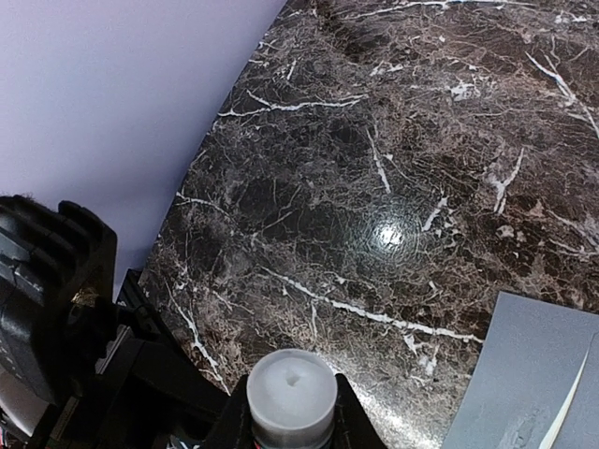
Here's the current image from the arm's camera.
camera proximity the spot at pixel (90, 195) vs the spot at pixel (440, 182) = the spot at pixel (440, 182)
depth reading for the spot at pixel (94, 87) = 41.2 centimetres
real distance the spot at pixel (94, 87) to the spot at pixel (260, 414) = 53.2 centimetres
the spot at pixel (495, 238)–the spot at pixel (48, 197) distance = 60.7 centimetres
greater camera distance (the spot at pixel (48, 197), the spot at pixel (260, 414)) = the spot at pixel (48, 197)
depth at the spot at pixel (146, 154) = 51.9 centimetres
